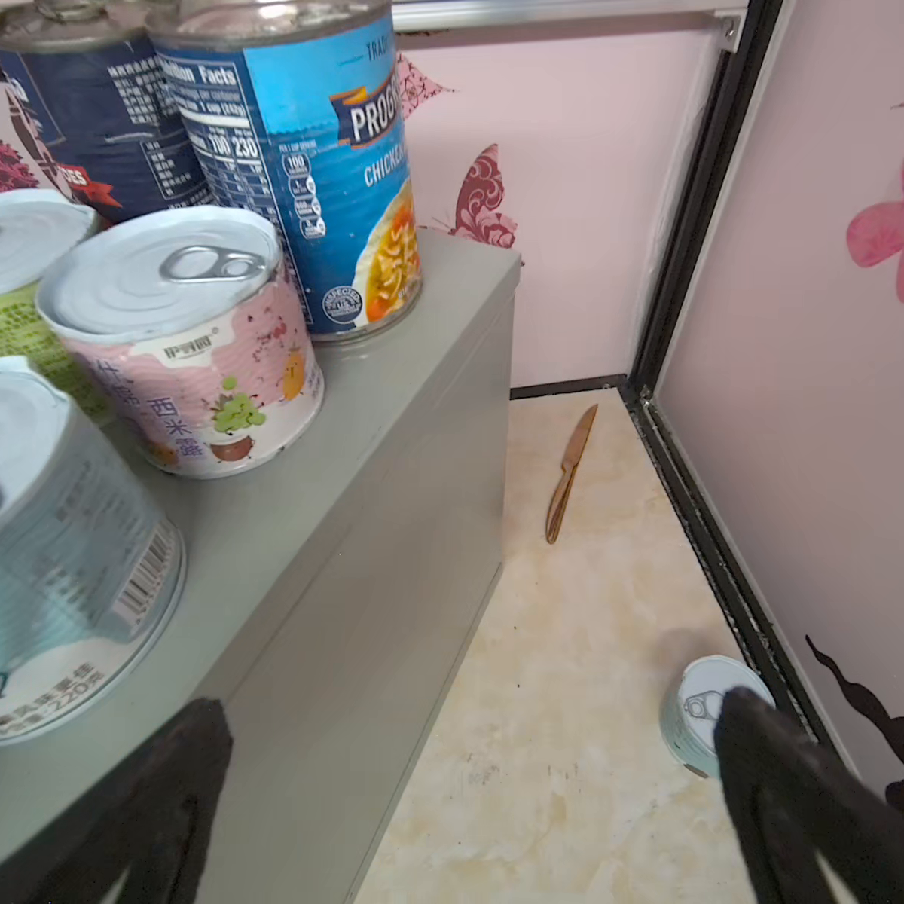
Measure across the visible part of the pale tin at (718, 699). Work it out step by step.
Physical span ≈ 9.2 cm
Opposite edges: (674, 756), (746, 665)
Span in the image = √((746 - 674)² + (756 - 665)²) = 116 px
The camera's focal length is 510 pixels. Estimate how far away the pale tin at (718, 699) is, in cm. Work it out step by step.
Depth = focal length × physical span / span in the image = 510 × 9.2 / 116 = 40.4 cm
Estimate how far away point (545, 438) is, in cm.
66.2
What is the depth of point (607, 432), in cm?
66.8
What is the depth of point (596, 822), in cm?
40.2
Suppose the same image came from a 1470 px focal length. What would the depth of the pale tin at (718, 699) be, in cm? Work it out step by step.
Depth = focal length × physical span / span in the image = 1470 × 9.2 / 116 = 116.6 cm
